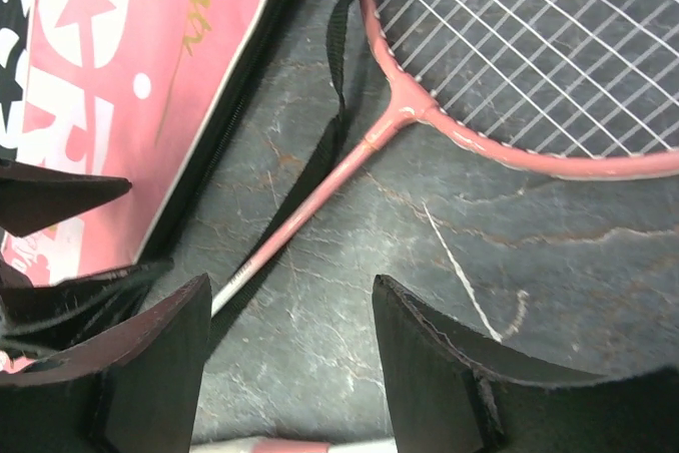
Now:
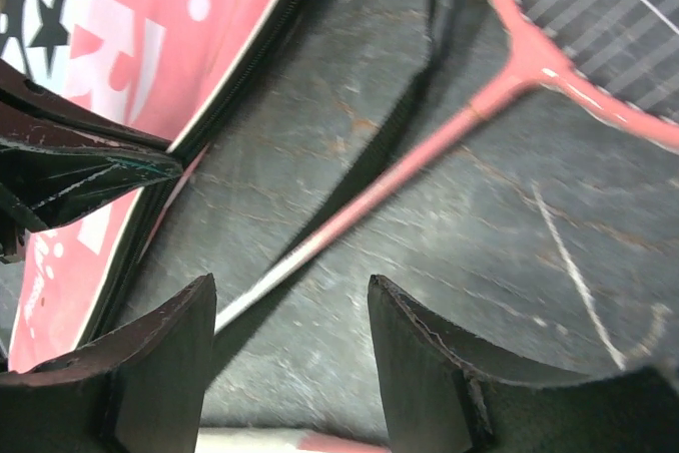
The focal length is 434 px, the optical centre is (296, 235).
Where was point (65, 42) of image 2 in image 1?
[20, 98]
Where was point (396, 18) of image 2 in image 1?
[305, 69]
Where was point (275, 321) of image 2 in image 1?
[227, 340]
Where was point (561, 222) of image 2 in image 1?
[445, 230]
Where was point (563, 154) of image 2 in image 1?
[441, 175]
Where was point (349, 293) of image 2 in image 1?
[287, 307]
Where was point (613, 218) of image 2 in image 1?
[481, 224]
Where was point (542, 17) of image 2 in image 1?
[410, 66]
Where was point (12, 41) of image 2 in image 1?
out of view
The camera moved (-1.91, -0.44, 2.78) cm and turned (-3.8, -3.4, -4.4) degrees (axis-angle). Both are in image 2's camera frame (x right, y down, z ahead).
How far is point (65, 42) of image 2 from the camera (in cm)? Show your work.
Match in image 1: (20, 98)
Lens distortion: small
Corrected for the turn = (20, 98) rotated by (3.8, 3.4, 4.4) degrees = (61, 51)
Shift in y = 51 - 42 = 9 px, too small to triangulate
Estimated depth ~ 34.9 cm
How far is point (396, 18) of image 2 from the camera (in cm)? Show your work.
Match in image 1: (305, 69)
Lens distortion: small
Corrected for the turn = (305, 69) rotated by (3.8, 3.4, 4.4) degrees = (346, 37)
Shift in x = 346 - 396 = -50 px
Pixels from centre = 346 - 296 = 50 px
Depth = (focal length * move right - pixels from centre * move ahead) / shift = (434 * (-1.91) - 50 * 2.78) / (-50) = (-828.94 - 139) / (-50) = -967.94 / (-50) = 19.4 cm
